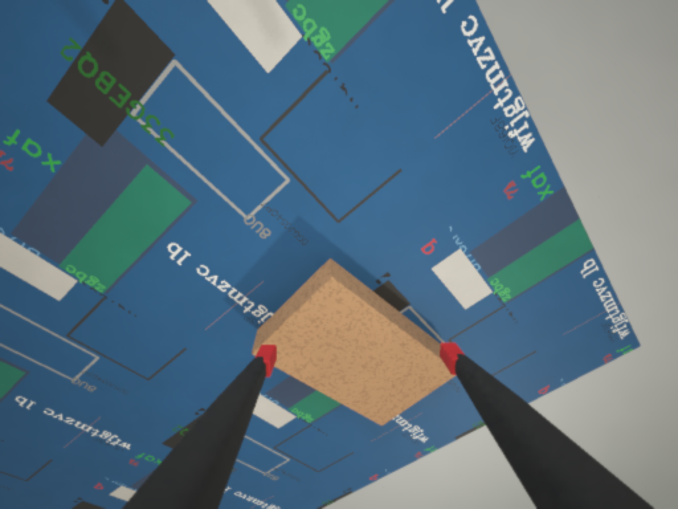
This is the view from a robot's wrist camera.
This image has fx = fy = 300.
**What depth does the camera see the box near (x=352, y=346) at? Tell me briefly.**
10.1 inches from the camera.

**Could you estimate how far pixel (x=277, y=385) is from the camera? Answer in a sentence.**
It's 12.5 inches away.

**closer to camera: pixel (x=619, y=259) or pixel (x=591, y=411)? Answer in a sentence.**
Pixel (x=619, y=259) is nearer the lens.

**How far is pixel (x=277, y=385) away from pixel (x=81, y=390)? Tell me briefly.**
Estimated: 7.7 inches.

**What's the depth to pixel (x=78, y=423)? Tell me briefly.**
Depth: 12.8 inches.

